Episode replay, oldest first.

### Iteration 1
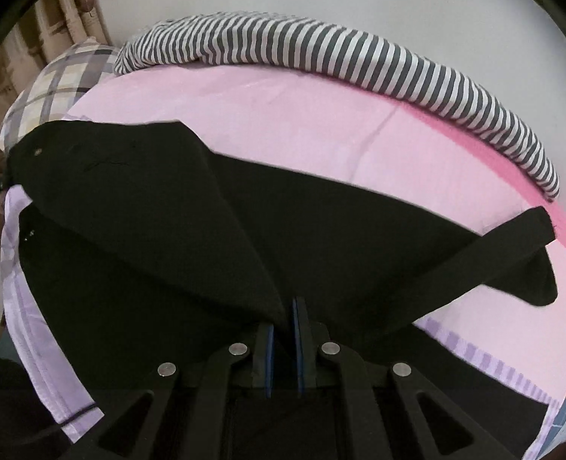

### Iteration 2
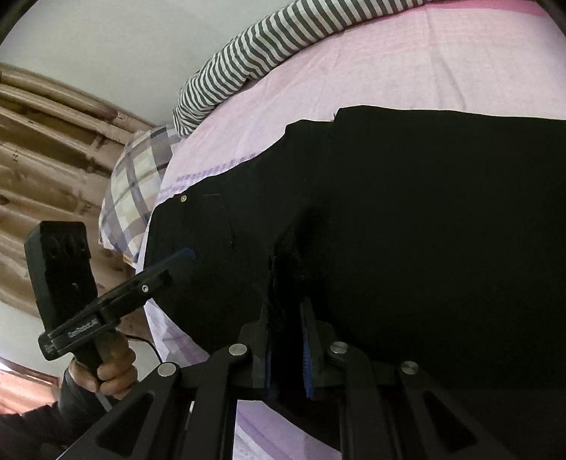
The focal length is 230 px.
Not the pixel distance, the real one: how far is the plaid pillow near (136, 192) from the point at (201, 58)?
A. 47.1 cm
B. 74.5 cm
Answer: A. 47.1 cm
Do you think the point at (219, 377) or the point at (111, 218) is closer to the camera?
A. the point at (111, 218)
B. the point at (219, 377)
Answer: B. the point at (219, 377)
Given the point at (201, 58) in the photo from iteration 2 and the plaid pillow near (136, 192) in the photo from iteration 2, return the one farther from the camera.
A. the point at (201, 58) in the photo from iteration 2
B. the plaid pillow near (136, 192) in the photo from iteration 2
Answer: B. the plaid pillow near (136, 192) in the photo from iteration 2
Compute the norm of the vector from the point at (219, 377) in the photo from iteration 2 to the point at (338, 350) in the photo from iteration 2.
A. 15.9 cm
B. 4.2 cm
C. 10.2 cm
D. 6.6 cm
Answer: B. 4.2 cm
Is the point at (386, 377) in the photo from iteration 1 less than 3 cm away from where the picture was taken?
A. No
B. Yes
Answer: A. No
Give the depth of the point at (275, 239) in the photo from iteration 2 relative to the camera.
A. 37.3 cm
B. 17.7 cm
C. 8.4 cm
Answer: B. 17.7 cm
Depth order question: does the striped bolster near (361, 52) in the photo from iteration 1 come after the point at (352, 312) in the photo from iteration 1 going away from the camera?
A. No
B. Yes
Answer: B. Yes
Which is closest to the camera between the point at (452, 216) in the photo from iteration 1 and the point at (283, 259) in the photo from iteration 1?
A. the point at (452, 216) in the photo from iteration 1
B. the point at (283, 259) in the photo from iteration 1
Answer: B. the point at (283, 259) in the photo from iteration 1
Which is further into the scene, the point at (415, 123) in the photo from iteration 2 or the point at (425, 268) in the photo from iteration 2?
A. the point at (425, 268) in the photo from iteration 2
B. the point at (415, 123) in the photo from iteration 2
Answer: B. the point at (415, 123) in the photo from iteration 2
